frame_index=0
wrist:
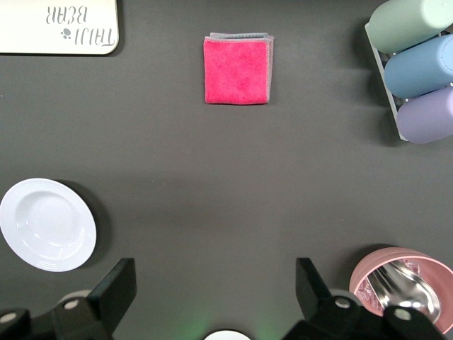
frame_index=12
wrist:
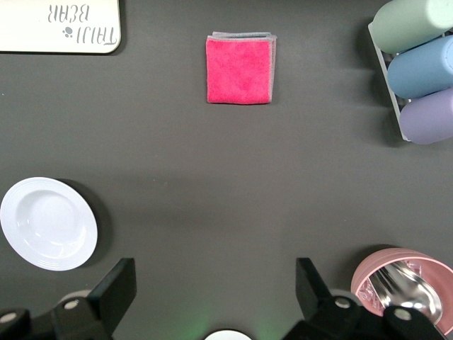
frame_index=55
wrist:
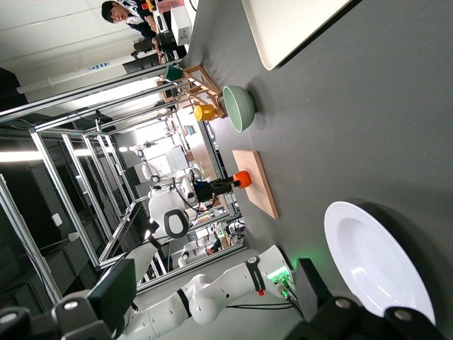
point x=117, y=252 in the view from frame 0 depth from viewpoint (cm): 63.6
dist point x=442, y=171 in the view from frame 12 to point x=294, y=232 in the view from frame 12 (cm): 31.1
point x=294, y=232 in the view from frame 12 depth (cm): 58.4
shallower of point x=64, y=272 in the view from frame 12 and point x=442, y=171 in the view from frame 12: point x=442, y=171 in the view from frame 12
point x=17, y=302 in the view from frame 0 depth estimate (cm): 70.0
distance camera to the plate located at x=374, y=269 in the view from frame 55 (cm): 45.4
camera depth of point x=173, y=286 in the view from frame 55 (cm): 150.9
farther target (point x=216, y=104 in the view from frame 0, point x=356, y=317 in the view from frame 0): point x=216, y=104 in the view from frame 0
